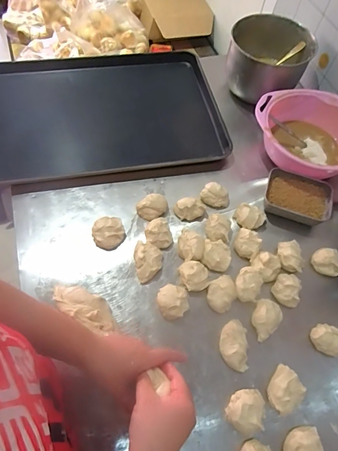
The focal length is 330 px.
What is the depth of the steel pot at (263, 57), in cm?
83.8
